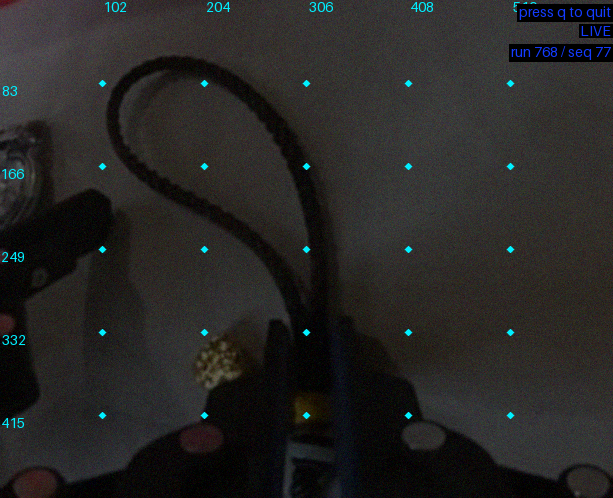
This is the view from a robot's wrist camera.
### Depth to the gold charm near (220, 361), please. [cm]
12.8 cm

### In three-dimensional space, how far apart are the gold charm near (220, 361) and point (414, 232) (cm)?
5.7 cm

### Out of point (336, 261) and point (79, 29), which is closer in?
point (336, 261)

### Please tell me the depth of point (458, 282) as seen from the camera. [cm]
12.0 cm

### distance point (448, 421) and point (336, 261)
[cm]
4.7 cm

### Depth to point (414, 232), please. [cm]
12.6 cm

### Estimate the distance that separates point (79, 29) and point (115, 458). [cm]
15.4 cm

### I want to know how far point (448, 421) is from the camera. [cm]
11.3 cm

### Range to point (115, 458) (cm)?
13.1 cm

